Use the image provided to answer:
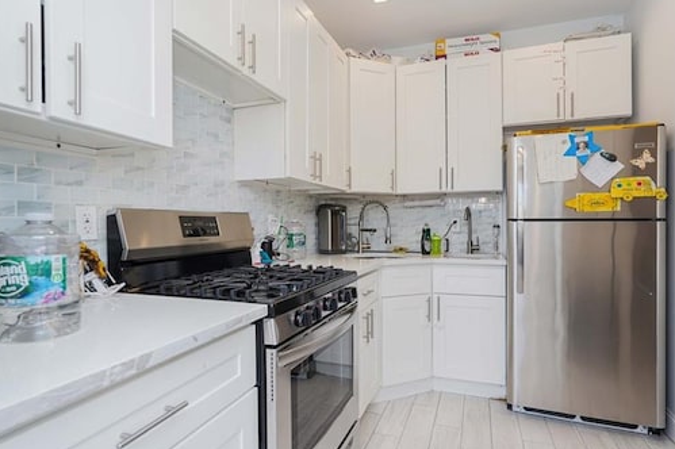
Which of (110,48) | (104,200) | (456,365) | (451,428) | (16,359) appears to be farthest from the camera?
(456,365)

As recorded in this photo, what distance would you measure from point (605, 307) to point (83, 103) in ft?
8.27

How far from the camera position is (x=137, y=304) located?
1.14 metres

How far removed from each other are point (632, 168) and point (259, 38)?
2017mm

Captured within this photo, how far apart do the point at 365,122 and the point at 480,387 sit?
6.60 feet

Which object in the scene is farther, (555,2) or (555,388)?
(555,2)

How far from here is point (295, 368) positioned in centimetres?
125

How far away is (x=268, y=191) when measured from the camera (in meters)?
2.45

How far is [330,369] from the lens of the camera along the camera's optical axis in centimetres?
158

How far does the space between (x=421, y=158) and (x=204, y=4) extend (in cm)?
196

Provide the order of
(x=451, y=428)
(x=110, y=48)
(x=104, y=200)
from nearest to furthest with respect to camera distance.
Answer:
(x=110, y=48), (x=104, y=200), (x=451, y=428)

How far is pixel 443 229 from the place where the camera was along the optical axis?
319cm

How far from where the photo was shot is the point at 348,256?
2.95 metres

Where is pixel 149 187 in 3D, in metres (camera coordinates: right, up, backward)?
(-0.75, 0.15, -1.56)

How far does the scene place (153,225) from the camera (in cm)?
149

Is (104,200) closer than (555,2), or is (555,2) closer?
(104,200)

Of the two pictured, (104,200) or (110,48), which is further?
(104,200)

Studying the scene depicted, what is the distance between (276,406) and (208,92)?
145 centimetres

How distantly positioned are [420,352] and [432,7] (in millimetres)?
2344

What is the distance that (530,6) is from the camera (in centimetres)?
269

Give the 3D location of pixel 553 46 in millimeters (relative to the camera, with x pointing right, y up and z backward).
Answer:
(1481, 1217, -2674)

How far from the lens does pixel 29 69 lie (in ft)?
2.79

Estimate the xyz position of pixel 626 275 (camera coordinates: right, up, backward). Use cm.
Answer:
(156, -27, -211)
